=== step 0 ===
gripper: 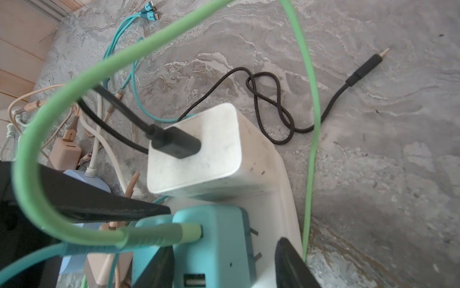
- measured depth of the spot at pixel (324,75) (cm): 16.3
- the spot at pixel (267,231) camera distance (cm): 12.3
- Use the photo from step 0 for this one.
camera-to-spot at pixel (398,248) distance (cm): 12.2
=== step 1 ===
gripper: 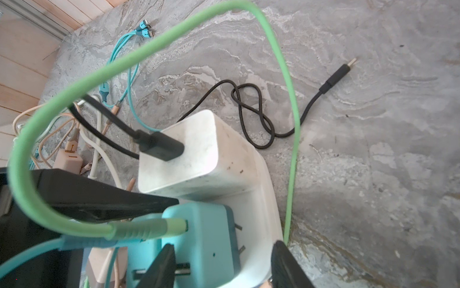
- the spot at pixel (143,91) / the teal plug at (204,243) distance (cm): 25.3
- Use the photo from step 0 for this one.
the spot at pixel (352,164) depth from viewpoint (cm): 14.1
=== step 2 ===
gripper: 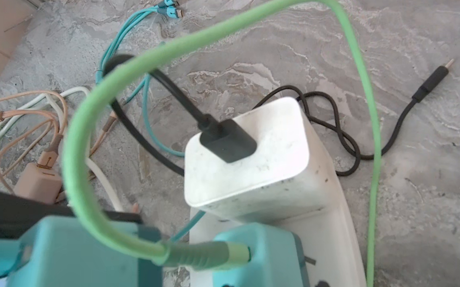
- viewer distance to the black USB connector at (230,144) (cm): 9.7
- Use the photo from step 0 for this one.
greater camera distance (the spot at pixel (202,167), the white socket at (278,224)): white socket at (278,224)
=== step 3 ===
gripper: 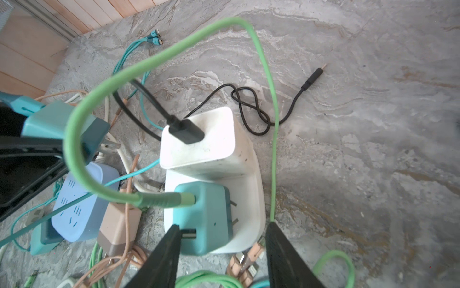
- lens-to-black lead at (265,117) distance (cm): 17.9
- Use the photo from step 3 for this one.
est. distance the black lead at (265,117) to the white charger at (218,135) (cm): 10.0
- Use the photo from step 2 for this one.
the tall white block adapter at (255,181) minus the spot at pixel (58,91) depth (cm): -34.4
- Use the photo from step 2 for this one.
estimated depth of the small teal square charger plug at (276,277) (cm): 9.0
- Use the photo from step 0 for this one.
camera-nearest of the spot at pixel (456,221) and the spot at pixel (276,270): spot at pixel (276,270)
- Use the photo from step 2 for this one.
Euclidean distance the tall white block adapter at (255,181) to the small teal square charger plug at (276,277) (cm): 3.1
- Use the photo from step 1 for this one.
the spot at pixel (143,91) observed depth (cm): 28.5
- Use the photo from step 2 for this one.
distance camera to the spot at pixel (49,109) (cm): 43.2
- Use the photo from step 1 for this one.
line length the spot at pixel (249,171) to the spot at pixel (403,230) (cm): 9.4
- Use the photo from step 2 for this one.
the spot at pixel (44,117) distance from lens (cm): 42.9
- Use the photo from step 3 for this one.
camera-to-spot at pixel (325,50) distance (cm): 17.4
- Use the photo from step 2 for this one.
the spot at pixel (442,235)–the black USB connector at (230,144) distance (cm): 12.3
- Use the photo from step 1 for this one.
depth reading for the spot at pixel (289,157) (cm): 16.1
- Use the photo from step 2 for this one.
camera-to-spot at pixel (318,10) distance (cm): 22.5
